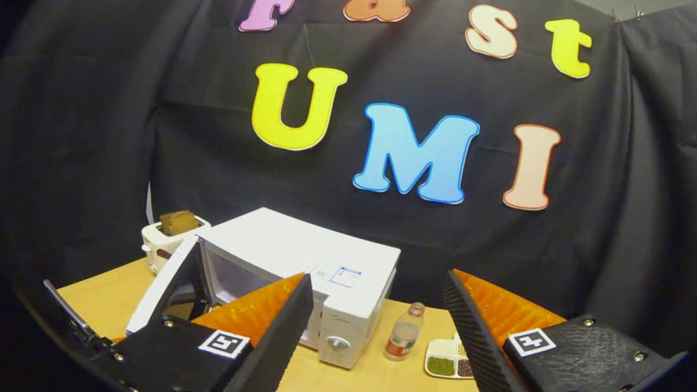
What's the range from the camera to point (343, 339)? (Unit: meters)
Close to 0.407 m.
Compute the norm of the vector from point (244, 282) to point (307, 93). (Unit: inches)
Close to 25.6 in.
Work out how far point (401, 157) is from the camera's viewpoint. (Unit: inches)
Estimated at 29.1 in.
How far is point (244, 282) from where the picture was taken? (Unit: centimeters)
About 62.1 cm from the camera.
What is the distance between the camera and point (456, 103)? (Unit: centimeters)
About 67.2 cm from the camera.
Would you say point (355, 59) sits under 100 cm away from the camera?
Yes.
